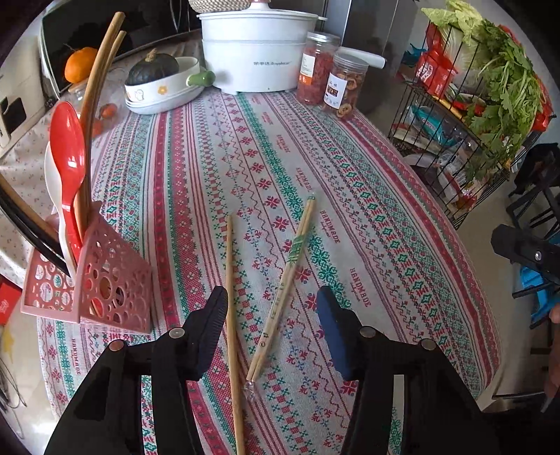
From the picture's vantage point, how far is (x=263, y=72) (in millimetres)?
299

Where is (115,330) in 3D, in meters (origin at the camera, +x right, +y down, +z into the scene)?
(-0.134, 0.080, 0.133)

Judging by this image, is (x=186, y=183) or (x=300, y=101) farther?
(x=300, y=101)

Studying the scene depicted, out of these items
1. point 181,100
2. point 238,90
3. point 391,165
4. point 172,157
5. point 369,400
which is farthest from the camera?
point 238,90

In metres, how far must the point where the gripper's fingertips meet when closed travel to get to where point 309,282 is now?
0.070

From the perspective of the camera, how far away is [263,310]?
17.7 centimetres

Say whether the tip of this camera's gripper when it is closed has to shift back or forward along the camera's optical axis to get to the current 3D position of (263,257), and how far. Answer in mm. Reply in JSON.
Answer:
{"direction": "forward", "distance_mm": 70}

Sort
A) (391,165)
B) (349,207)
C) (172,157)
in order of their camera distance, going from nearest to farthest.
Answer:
(349,207)
(172,157)
(391,165)

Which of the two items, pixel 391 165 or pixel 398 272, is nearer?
pixel 398 272

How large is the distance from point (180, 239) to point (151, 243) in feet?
0.112

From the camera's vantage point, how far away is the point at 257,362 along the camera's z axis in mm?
151

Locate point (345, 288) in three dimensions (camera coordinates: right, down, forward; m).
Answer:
(0.067, 0.049, 0.190)

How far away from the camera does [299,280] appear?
19.2 centimetres

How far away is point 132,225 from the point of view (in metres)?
0.206

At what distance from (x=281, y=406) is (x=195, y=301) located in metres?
0.118

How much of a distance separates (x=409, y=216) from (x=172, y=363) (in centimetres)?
28.3

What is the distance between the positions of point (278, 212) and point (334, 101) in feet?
0.779

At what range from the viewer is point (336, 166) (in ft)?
0.885

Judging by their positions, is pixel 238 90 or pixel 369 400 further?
pixel 238 90

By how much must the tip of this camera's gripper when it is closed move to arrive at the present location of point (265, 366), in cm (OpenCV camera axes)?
(-0.6, 7.1, 2.2)

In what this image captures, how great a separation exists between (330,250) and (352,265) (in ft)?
0.089

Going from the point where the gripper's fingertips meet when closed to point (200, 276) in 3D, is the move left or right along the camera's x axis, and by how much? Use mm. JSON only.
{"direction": "left", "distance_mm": 68}

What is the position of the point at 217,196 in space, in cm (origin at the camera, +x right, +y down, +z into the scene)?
(-6.2, -4.5, 23.3)

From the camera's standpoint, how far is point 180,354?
0.065 meters

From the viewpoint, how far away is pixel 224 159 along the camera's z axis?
0.262 meters

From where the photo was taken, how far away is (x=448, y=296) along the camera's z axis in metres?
0.180

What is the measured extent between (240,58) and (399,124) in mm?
421
